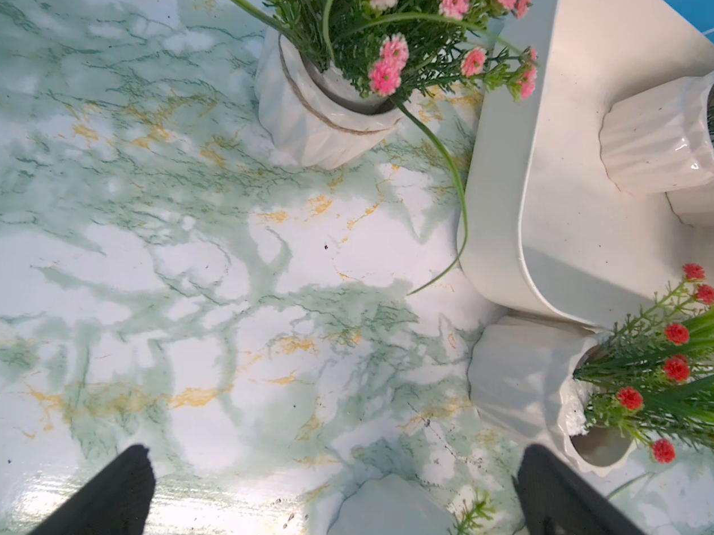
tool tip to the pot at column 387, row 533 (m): 0.165
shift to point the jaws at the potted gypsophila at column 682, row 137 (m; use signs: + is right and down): [+0.294, -0.025]
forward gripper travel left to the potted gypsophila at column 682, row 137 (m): 0.258
